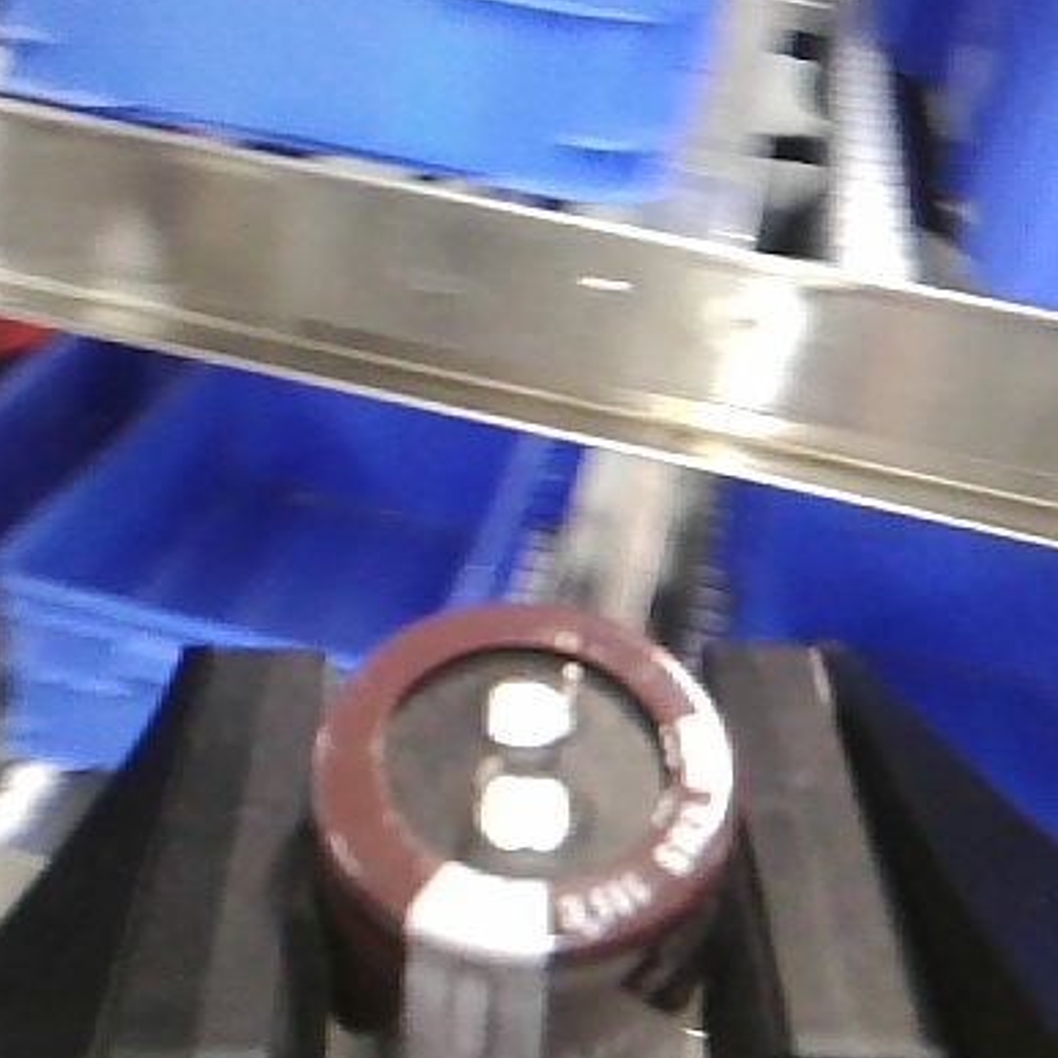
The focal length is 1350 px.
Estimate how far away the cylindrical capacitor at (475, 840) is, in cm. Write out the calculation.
Real size ≈ 2.8 cm
Edges: (321, 840), (731, 840)
Apparent size = 731 - 321 = 410 px
Depth = focal length * real size / apparent size = 1350 * 2.8 / 410 = 9.2 cm
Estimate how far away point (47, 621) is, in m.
1.00
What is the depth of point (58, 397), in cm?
125.8
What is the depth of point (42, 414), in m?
1.24
